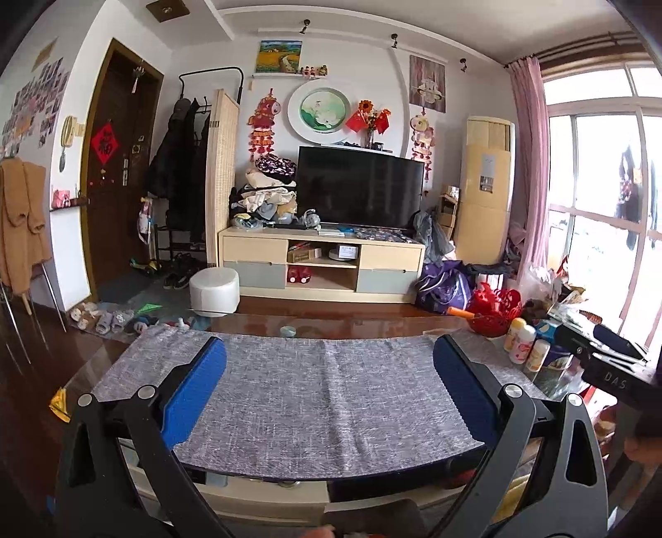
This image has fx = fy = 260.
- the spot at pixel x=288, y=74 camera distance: 1.8 m.
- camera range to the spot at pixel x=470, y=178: 1.8 m.
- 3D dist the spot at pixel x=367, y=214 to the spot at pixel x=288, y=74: 1.5 m.
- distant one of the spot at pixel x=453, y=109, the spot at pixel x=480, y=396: The spot at pixel x=453, y=109.
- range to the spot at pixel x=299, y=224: 1.9 m.
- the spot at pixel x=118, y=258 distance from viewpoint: 1.8 m.
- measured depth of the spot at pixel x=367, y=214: 2.1 m.
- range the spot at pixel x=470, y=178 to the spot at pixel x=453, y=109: 0.8 m.
